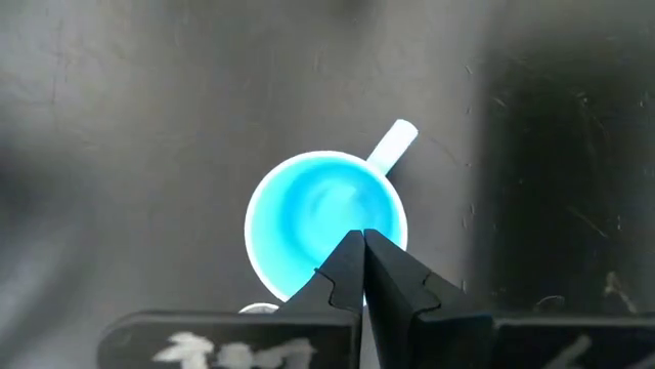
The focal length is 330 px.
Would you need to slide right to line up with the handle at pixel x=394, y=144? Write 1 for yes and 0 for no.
1

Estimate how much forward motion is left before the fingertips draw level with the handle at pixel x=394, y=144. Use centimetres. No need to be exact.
That'd be 8 centimetres.

